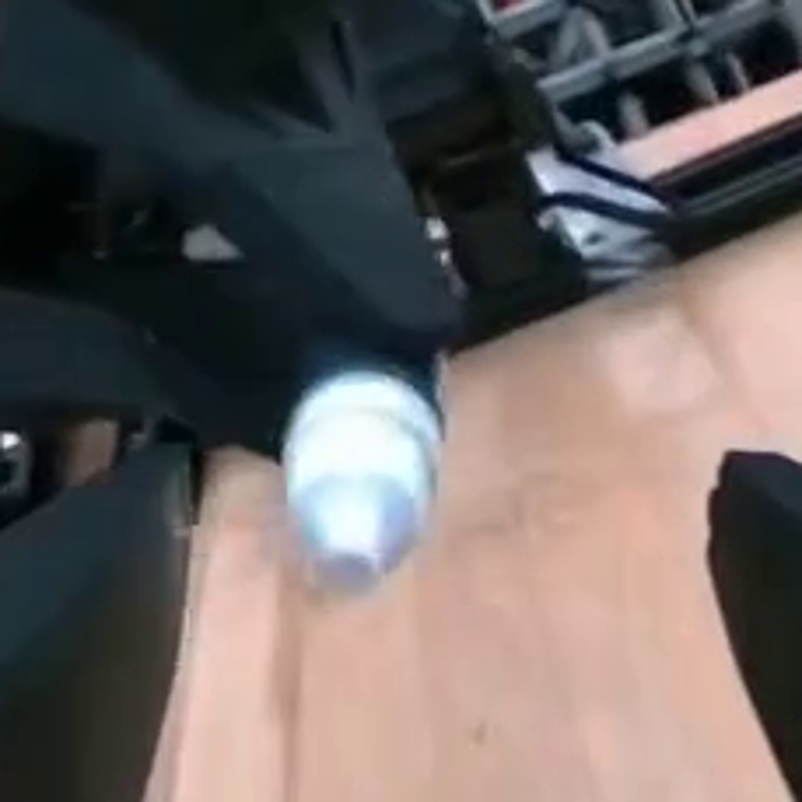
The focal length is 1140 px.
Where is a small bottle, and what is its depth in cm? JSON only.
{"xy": [365, 439], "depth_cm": 12.3}
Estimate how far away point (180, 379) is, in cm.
16.8
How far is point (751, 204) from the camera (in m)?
0.549
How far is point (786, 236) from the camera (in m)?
0.536
